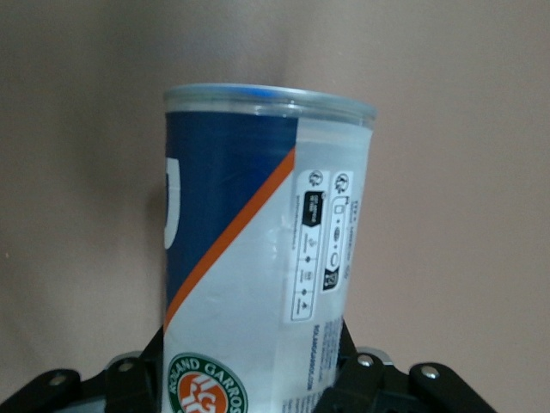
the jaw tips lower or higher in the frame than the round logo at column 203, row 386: higher
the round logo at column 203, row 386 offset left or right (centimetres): 1.3 to the left
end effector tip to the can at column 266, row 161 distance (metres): 0.101
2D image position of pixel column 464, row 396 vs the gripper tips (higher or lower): lower
